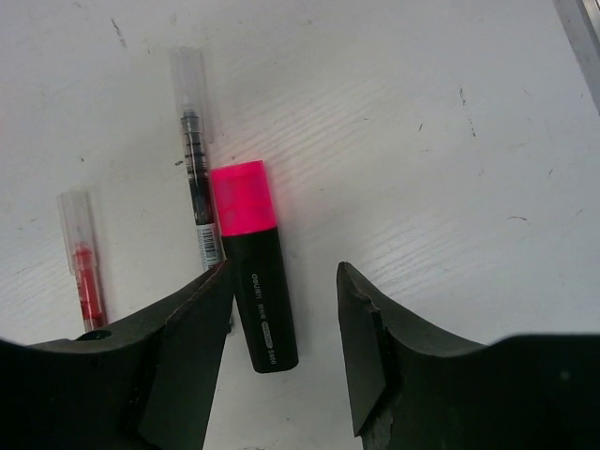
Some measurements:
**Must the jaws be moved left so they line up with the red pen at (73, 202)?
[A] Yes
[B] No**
A

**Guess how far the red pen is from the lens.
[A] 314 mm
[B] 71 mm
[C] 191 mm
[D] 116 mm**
C

